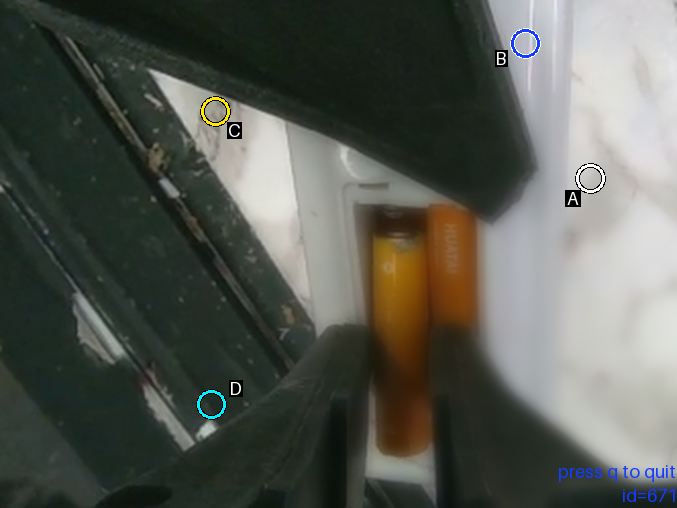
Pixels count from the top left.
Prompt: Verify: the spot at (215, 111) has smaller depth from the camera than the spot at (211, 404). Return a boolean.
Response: true

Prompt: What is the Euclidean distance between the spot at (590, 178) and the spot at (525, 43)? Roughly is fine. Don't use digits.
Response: twenty-three centimetres

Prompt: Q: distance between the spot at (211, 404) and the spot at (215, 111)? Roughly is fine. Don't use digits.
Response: fifteen centimetres

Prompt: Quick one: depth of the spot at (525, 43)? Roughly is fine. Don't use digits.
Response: twelve centimetres

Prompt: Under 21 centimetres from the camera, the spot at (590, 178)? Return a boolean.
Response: false

